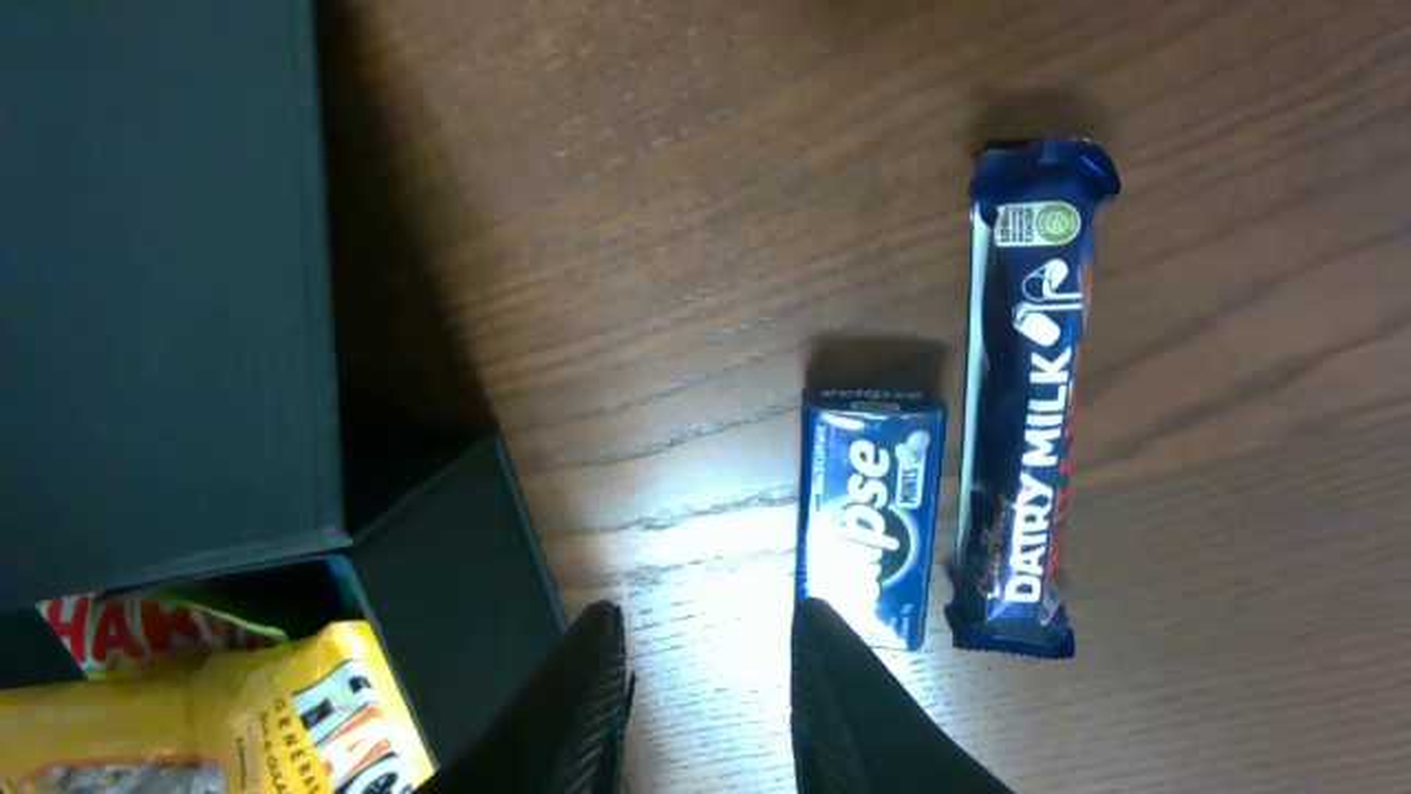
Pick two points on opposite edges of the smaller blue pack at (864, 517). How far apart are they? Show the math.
Physical size ≈ 3.7 cm
Opposite edges: (800, 514), (935, 521)
Size in the image = √((935 - 800)² + (521 - 514)²) = 135 px
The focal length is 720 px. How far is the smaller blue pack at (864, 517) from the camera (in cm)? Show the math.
Depth = focal length · physical size / size in the image = 720 · 3.7 / 135 = 19.7 cm
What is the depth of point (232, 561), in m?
0.166
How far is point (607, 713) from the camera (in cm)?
8.0
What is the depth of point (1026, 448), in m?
0.183
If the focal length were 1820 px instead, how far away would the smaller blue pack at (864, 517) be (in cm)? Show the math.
Depth = focal length · physical size / size in the image = 1820 · 3.7 / 135 = 49.9 cm
